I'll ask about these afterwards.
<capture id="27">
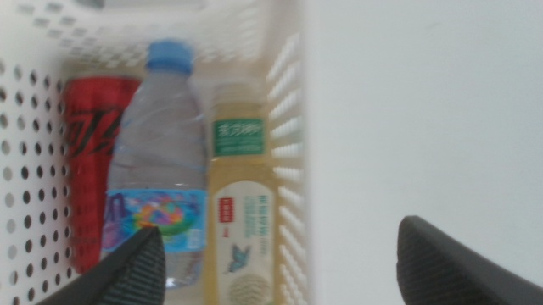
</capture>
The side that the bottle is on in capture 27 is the left.
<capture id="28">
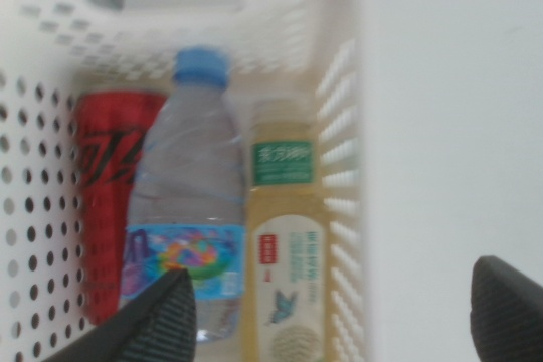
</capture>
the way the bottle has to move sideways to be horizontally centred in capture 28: right.
